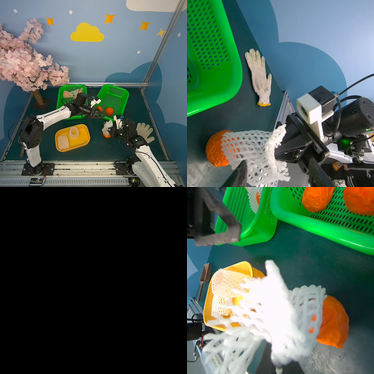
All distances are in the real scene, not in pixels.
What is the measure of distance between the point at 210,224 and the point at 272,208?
121mm

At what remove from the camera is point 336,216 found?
0.217 m

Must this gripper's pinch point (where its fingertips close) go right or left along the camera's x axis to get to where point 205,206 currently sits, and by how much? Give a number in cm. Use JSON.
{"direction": "left", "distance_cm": 8.5}

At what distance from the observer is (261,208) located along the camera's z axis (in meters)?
0.227

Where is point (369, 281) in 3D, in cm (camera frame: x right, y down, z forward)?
(14.1, 0.0, 17.3)

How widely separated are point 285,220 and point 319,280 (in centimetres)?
12.6

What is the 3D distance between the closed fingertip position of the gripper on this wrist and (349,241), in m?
0.114

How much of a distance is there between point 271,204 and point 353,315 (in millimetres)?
238

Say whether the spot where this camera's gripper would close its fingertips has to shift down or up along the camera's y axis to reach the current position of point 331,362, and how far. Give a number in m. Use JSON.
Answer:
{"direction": "down", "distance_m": 0.079}

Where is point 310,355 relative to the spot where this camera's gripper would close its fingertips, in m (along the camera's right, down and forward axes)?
(0.058, 0.082, 0.103)

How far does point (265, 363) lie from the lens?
0.237ft

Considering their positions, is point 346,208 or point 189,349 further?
point 189,349

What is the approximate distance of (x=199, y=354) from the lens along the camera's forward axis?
17.53 inches

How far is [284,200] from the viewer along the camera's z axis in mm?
214

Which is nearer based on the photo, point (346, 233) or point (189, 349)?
point (346, 233)

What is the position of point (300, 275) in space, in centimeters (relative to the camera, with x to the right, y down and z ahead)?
(4.7, -1.1, 24.5)

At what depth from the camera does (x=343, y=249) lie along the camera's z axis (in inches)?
8.03

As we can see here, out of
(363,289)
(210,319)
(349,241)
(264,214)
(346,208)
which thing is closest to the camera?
(349,241)

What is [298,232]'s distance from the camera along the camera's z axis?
0.273 m

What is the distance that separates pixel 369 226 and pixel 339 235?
11.6 cm

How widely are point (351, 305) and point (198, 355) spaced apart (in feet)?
1.948

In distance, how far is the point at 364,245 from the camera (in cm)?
10.3

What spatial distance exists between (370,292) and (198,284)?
0.851 m

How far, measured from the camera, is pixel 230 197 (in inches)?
15.55

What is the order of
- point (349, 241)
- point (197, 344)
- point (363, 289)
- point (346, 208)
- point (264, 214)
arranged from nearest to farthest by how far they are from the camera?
point (349, 241) < point (363, 289) < point (346, 208) < point (264, 214) < point (197, 344)

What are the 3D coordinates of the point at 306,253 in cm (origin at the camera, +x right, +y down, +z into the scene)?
(6.2, -6.0, 24.7)

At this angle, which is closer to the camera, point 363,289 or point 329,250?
point 363,289
